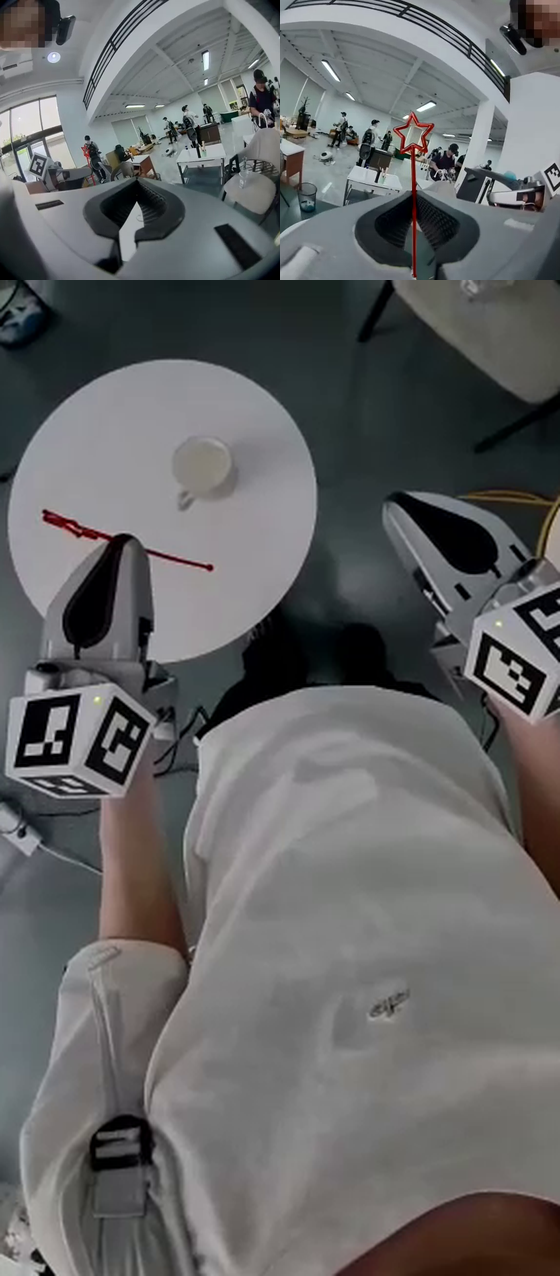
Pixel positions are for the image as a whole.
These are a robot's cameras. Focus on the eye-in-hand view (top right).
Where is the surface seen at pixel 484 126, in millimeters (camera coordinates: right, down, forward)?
(1203, -245, 1711)

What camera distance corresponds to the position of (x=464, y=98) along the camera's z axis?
8.181ft

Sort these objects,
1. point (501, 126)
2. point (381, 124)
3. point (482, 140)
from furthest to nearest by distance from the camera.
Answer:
1. point (381, 124)
2. point (501, 126)
3. point (482, 140)

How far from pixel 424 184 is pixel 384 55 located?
8.995ft

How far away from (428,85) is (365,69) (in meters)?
1.912

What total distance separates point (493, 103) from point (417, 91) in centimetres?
215.0

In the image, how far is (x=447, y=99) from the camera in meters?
2.852

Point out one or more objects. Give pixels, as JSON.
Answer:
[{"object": "stick", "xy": [414, 212]}]

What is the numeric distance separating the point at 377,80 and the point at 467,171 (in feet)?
11.506

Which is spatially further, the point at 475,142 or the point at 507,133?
the point at 507,133

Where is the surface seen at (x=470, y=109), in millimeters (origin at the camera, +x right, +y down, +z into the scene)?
(1505, -895, 2749)

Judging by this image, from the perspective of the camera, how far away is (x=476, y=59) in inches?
70.95

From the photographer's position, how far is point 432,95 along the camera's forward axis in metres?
2.877

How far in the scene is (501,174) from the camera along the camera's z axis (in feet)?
3.131

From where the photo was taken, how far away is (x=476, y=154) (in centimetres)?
169.0

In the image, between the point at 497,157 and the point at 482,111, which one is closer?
the point at 482,111

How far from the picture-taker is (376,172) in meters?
1.446

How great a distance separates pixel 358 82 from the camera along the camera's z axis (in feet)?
10.684
